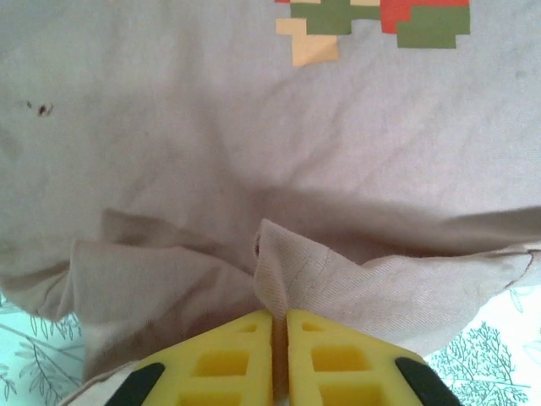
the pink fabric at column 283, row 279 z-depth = 4 inches
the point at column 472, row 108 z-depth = 6 inches
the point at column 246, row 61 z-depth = 6 inches
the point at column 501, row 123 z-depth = 6 inches
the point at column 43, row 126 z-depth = 6 inches
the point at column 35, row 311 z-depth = 6 inches
